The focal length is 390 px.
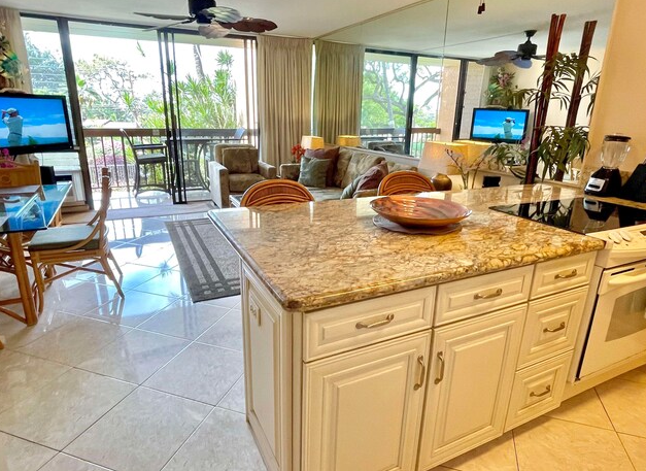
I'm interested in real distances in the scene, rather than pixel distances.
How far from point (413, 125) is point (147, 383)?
4023mm

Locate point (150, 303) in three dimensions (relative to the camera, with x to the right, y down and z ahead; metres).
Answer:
(-1.26, 0.50, 2.86)

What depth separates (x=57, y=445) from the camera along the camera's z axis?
1.66m

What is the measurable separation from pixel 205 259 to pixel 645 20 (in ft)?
11.9

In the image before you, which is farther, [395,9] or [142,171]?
[142,171]

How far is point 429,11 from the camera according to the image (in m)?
4.21

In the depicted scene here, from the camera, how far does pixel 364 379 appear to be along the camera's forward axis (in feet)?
3.88

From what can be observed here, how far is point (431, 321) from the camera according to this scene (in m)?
1.25

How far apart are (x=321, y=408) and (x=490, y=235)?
938 millimetres

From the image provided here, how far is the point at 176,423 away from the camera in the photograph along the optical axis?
1789mm

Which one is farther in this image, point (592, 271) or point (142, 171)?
point (142, 171)

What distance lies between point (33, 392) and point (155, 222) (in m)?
3.16

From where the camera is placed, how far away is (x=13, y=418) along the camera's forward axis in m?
1.79

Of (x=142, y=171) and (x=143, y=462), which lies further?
(x=142, y=171)

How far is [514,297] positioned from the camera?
1402mm

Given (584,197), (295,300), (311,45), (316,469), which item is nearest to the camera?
(295,300)

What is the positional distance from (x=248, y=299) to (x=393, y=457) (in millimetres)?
747

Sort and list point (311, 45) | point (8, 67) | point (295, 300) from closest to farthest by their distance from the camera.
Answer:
point (295, 300), point (8, 67), point (311, 45)

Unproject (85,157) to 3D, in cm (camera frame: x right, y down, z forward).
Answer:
(-331, -109, 542)

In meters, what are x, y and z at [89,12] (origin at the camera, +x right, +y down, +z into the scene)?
(-2.86, -2.73, 4.77)

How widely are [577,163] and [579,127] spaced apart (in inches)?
11.7

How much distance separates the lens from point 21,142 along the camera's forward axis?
4.45 metres

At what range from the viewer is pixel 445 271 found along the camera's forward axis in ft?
3.92
